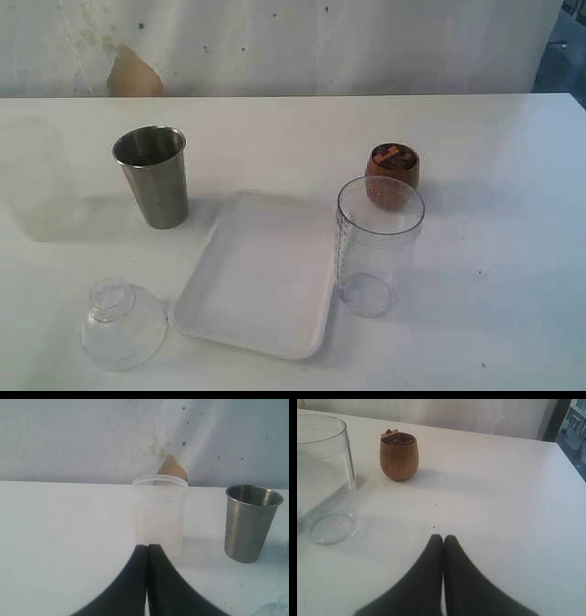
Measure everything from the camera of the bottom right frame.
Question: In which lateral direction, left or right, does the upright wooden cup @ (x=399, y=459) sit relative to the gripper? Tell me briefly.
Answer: For the upright wooden cup @ (x=399, y=459), it's left.

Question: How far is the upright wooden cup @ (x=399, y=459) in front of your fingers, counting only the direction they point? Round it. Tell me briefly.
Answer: Close to 30 centimetres.

